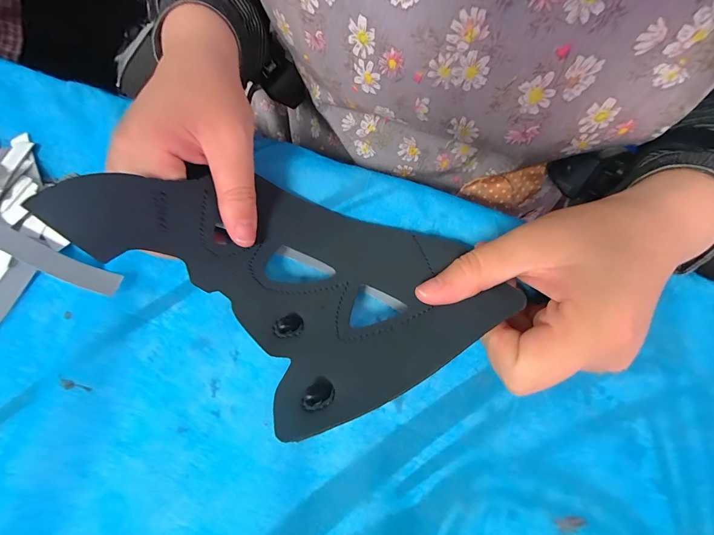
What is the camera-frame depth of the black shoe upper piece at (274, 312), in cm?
17.3
